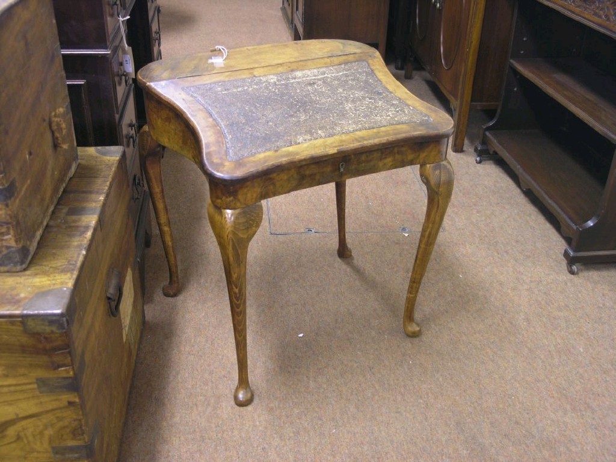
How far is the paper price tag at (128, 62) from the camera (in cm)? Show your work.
Endpoints: (126, 46), (129, 77)
True span ≈ 8.7 cm
Apparent span = √((129 - 126)² + (77 - 46)²) = 31 px
Focal length ≈ 630 px
Distance = focal length · true span / apparent span = 630 · 8.7 / 31 = 176.8 cm
